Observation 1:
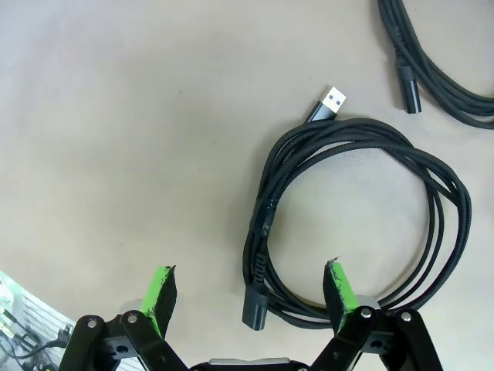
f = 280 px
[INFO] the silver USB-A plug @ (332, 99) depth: 6.1 inches
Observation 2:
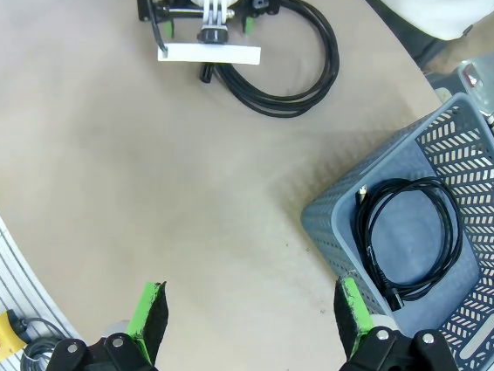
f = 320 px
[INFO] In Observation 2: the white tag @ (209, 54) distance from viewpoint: 8.5 inches
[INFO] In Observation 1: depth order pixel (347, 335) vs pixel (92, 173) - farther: Pixel (92, 173)
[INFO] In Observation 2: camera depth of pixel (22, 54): 13.2 inches
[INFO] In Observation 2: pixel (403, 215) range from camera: 15.0 inches
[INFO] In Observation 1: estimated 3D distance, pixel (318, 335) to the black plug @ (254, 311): 3.6 inches
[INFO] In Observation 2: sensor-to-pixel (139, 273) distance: 13.3 inches
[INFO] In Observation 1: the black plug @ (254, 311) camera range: 6.9 inches
